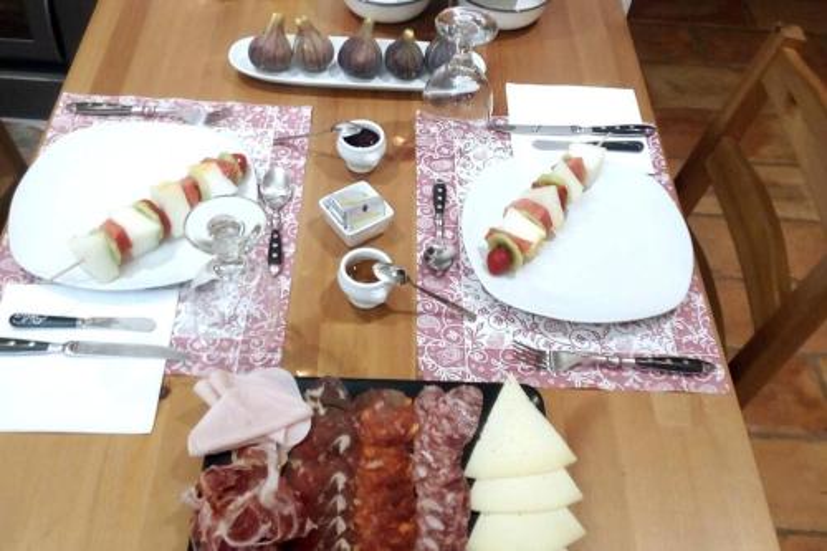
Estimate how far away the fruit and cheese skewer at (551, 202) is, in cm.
92.7
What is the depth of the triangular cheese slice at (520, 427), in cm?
72.8
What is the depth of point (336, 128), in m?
1.037
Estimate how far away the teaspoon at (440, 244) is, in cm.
91.6
